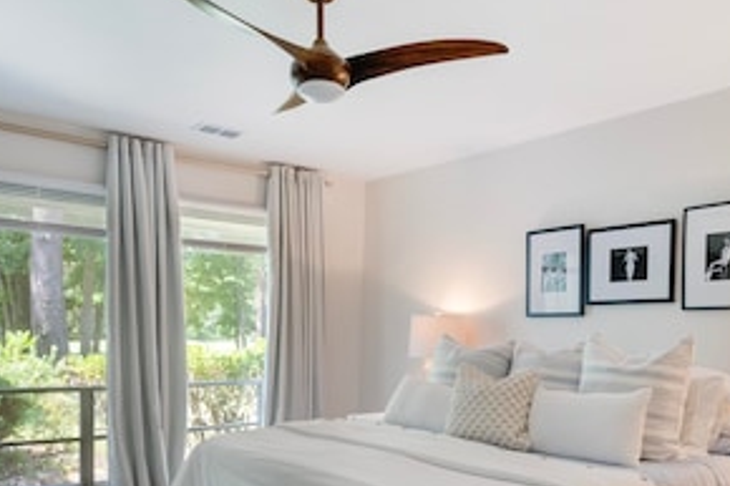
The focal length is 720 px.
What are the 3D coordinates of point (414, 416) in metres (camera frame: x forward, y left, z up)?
(3.78, -0.27, -0.94)

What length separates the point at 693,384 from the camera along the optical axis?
10.5 feet

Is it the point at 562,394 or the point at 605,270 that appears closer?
the point at 562,394

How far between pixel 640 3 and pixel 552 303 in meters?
2.06

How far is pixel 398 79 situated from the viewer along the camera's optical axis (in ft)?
12.4

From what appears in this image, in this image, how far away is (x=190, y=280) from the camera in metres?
5.49

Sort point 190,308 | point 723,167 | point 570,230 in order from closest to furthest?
point 723,167 < point 570,230 < point 190,308

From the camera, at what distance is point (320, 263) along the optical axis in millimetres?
5829

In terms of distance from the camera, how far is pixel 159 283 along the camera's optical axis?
502 cm

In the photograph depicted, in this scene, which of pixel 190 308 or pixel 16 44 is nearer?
pixel 16 44

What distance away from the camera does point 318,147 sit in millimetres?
5221

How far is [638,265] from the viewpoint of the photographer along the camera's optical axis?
4011 millimetres

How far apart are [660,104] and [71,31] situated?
2.99 metres

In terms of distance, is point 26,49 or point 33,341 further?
point 33,341

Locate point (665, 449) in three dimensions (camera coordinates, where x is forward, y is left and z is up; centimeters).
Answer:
(288, -127, -87)

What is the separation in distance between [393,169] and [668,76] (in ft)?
8.42

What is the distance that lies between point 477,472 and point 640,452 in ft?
2.49

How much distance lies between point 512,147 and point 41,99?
292 centimetres

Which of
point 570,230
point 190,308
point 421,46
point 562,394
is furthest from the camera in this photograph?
point 190,308

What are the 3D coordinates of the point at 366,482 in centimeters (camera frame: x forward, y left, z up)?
(249, -1, -85)

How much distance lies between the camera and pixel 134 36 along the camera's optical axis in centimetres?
340

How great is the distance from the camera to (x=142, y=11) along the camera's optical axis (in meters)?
3.14

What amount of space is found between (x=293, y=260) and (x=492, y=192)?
1.66 meters
